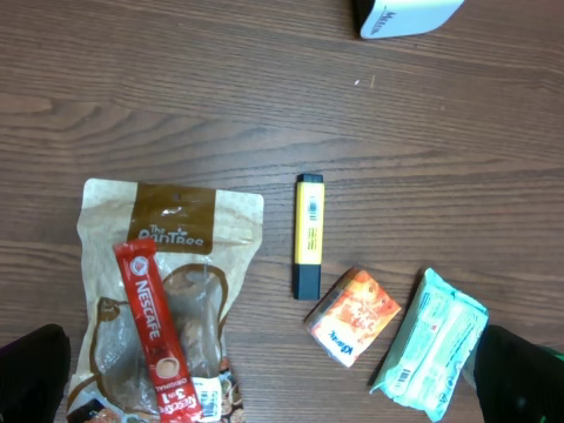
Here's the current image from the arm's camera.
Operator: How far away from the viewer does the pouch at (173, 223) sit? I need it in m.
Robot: About 0.324 m.
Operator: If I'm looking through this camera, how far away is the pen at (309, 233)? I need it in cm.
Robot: Looks like 35.1 cm.
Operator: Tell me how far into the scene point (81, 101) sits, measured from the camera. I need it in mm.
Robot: 324 mm from the camera.
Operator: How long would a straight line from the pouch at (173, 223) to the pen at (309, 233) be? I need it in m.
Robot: Somewhere around 0.122 m.
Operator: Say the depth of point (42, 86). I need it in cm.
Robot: 31.8 cm.
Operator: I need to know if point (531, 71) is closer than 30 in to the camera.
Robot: Yes
